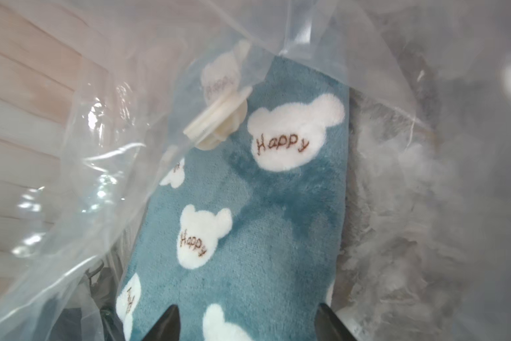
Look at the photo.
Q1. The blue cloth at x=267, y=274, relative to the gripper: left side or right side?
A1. right

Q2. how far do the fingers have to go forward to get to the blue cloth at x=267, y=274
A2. roughly 46 mm

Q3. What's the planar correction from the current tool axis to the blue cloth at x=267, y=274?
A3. 11 mm right / 23 mm down

